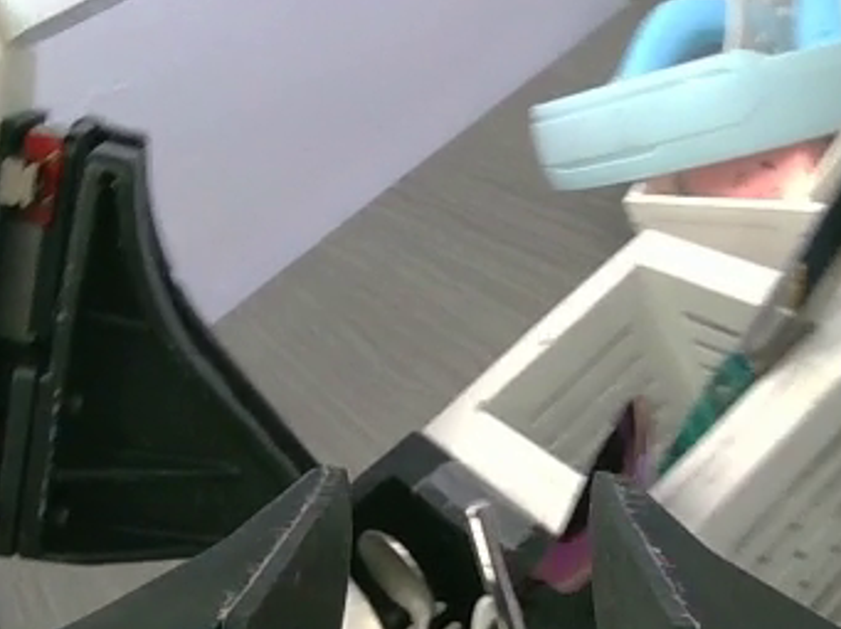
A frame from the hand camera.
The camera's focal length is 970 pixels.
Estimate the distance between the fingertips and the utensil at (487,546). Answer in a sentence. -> The utensil at (487,546) lies roughly 75mm from the fingertips.
